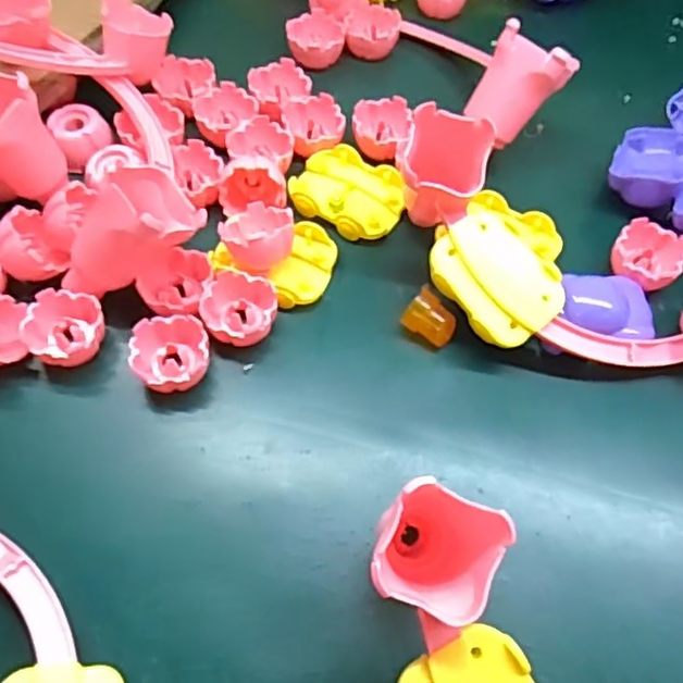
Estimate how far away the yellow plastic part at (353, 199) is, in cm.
51.8
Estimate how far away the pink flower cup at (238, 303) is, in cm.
45.5
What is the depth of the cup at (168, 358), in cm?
43.5
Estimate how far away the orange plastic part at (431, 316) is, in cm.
45.6
